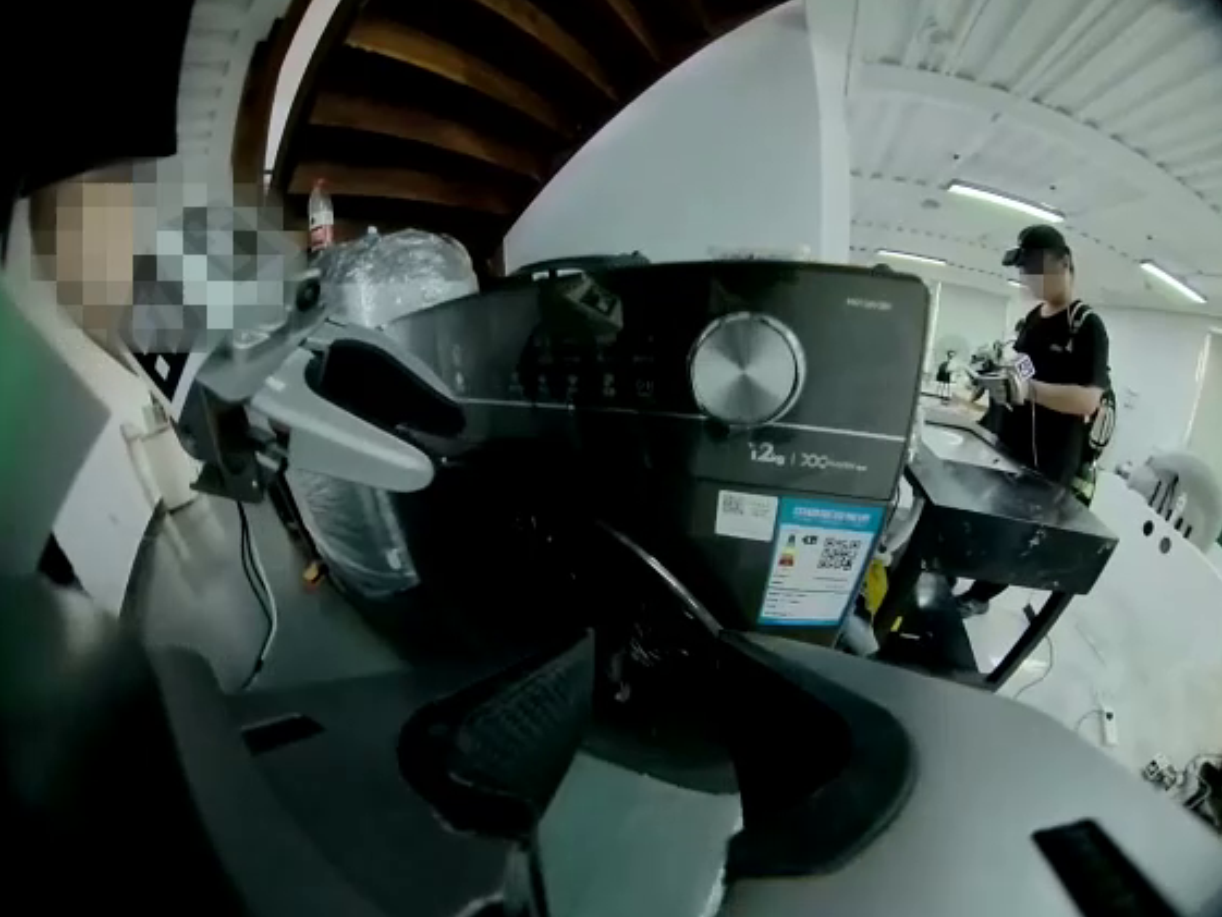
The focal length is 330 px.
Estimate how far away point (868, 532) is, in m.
0.196
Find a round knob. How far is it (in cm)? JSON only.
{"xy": [746, 369], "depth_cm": 17.2}
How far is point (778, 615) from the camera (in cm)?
23.8
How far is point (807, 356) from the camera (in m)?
0.170
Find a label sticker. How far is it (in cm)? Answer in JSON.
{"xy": [817, 543], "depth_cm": 20.8}
